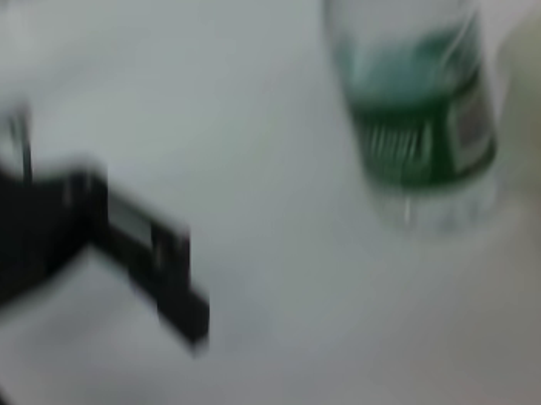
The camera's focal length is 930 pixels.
Where in the image do you see the bottle, and how far from the camera (in metres)? <409, 99>, 0.37 m
From this vantage point, how far off is the spot at pixel <113, 100>? No need to be exact. Roughly 0.58 m.
